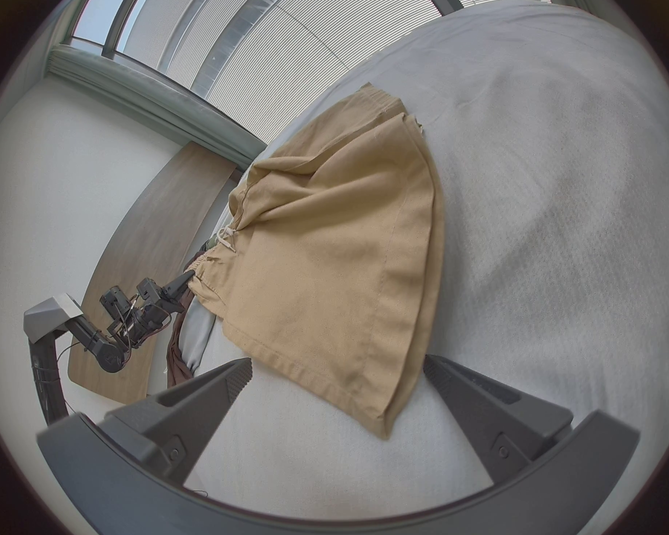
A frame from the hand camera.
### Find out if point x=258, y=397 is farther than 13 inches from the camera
nope

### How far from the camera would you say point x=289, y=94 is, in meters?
It's 0.860 meters away.

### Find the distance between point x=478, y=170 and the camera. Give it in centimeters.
Somewhere near 8.0 centimeters.

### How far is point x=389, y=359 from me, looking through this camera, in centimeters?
Maybe 7.9 centimeters.

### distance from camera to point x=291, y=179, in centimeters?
Roughly 21.0 centimeters.

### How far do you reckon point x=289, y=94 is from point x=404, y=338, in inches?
Approximately 53.1 inches.

